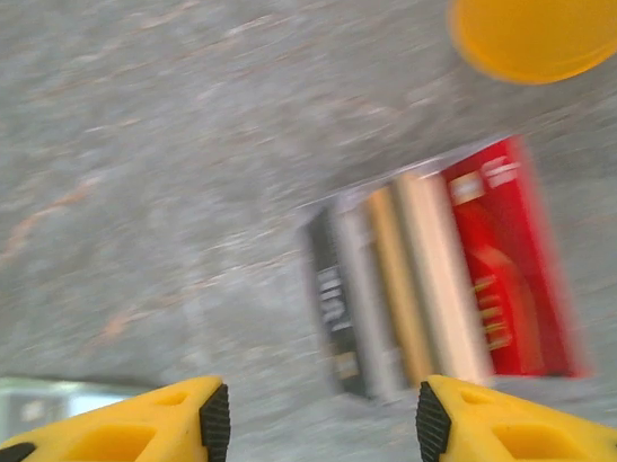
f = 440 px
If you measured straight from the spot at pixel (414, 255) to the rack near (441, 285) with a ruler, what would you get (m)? About 0.016 metres.
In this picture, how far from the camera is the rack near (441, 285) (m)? About 0.171 metres.
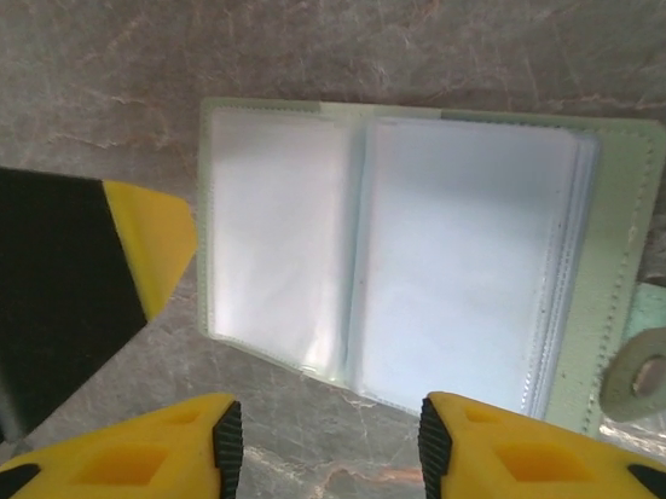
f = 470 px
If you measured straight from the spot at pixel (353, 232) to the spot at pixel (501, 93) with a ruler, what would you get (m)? About 0.063 metres.
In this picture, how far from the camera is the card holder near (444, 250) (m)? About 0.144 metres.
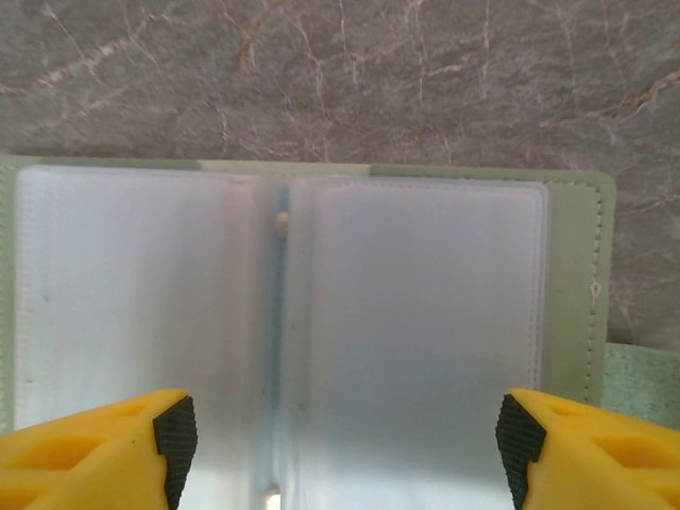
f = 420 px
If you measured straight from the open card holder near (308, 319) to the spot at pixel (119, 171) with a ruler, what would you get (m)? About 0.061 metres.
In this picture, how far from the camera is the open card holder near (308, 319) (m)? About 0.105 metres.
